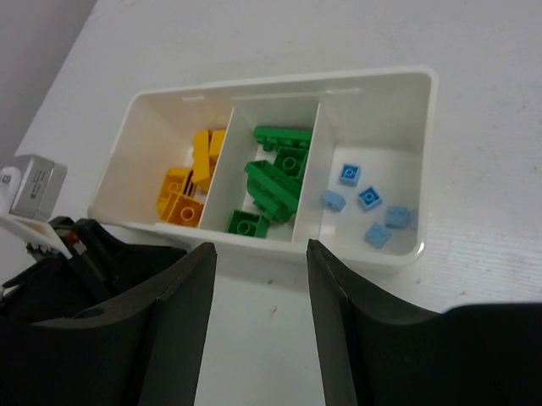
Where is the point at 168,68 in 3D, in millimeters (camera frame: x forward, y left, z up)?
(486, 153, 201)

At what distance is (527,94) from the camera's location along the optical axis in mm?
287

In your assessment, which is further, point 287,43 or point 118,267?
point 287,43

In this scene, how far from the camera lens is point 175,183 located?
373mm

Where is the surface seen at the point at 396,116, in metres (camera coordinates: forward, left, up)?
(0.274, -0.102, 0.073)

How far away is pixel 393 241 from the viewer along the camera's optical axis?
0.28 m

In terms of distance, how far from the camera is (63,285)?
25.0cm

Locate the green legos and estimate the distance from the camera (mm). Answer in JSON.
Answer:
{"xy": [271, 182], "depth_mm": 287}

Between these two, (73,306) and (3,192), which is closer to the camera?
(3,192)

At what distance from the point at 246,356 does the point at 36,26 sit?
0.71 m

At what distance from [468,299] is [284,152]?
0.20 m

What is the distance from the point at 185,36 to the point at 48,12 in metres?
0.35

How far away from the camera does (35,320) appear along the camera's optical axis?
229mm

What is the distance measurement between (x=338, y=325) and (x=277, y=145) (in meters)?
0.27

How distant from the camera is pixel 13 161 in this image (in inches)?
8.86

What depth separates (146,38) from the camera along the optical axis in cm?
53.6

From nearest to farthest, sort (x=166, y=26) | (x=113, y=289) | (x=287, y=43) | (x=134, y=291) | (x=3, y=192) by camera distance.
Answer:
(x=134, y=291) → (x=3, y=192) → (x=113, y=289) → (x=287, y=43) → (x=166, y=26)

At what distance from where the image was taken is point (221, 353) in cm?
30.8
